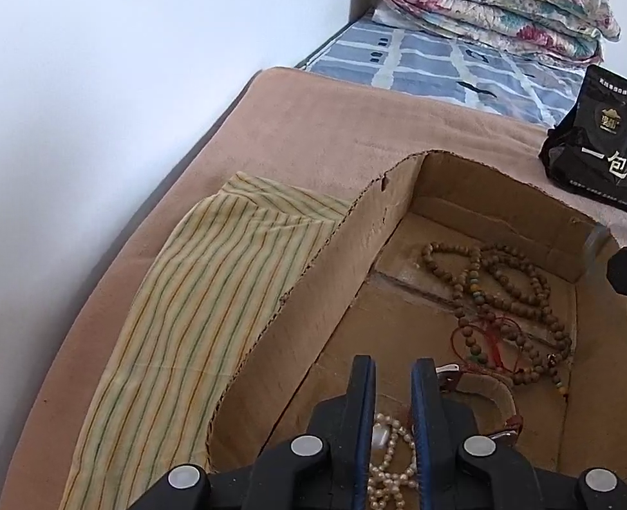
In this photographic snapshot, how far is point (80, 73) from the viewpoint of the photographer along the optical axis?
21.4 cm

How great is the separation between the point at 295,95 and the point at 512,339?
386mm

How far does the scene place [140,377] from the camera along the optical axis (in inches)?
8.25

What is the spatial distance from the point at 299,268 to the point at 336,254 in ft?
0.206

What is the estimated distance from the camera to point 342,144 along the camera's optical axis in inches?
16.04

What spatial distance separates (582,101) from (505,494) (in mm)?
426

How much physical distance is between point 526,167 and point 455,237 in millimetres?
204

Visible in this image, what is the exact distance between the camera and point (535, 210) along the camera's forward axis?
261 millimetres

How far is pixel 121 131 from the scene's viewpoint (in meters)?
0.282

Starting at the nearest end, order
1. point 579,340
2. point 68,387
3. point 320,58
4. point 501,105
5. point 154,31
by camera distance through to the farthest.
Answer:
point 68,387 → point 579,340 → point 154,31 → point 501,105 → point 320,58

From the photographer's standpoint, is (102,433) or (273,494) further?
(102,433)

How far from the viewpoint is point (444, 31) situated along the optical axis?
0.939 meters

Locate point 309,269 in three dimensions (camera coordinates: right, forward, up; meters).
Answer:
(-0.002, 0.187, -0.007)

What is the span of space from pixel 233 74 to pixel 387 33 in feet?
2.168

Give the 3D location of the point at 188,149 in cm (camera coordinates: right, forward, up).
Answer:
(-13.4, 39.6, 11.0)

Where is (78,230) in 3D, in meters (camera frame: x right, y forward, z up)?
(-0.177, 0.259, 0.019)

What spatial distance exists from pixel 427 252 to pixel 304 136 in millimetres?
208

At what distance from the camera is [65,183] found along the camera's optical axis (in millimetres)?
234

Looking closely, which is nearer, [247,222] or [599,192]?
[247,222]

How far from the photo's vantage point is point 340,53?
74.1cm

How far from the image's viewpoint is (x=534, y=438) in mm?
180

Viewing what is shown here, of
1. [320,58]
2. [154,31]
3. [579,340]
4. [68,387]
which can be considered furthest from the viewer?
[320,58]

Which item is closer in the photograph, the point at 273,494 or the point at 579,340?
the point at 273,494
